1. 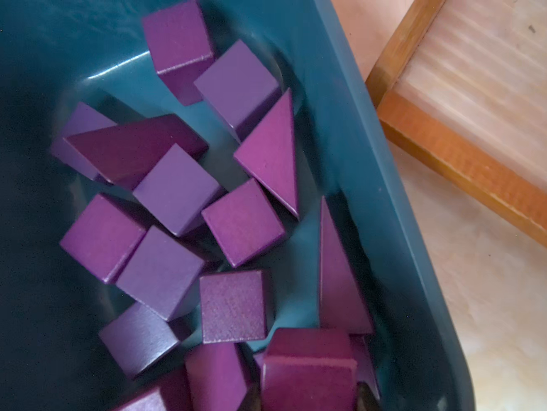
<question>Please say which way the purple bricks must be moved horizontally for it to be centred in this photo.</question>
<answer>right</answer>
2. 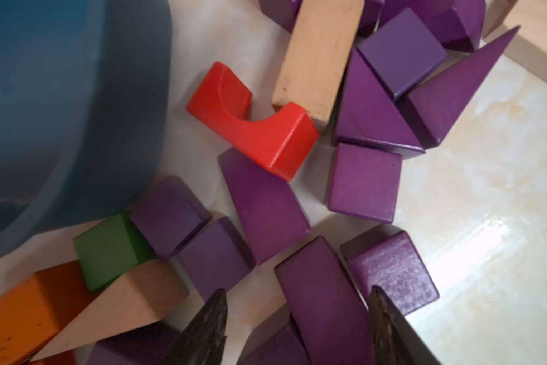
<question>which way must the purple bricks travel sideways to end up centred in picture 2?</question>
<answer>left</answer>
